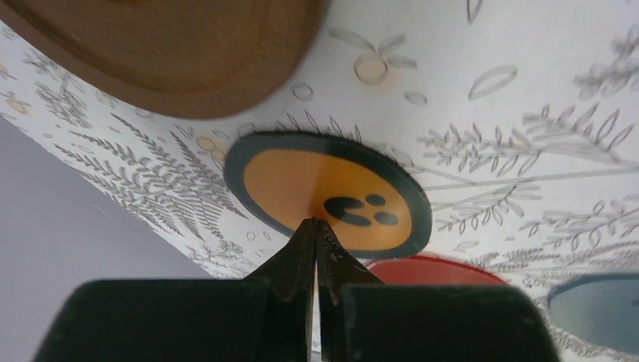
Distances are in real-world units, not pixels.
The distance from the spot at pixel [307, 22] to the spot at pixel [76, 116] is 0.132 meters.
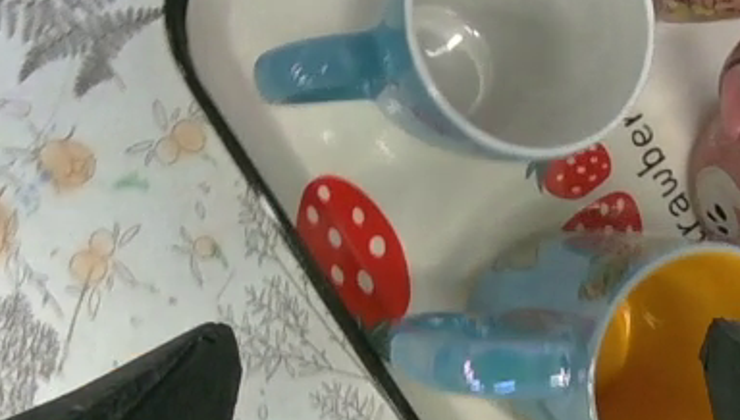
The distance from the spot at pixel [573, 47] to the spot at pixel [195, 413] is 0.201 meters.
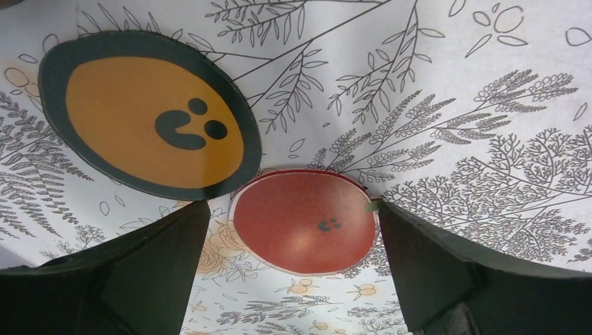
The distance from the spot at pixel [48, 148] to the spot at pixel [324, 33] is 0.138 meters.
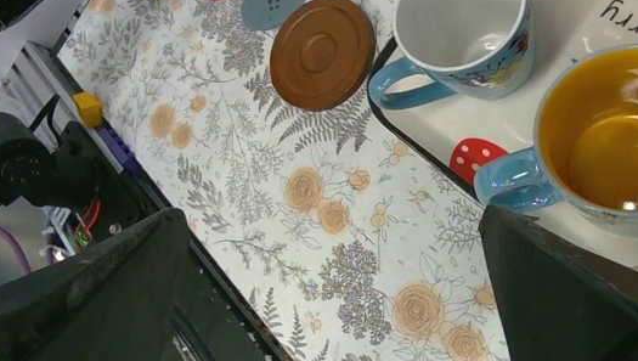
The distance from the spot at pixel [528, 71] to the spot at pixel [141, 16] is 0.491 meters.
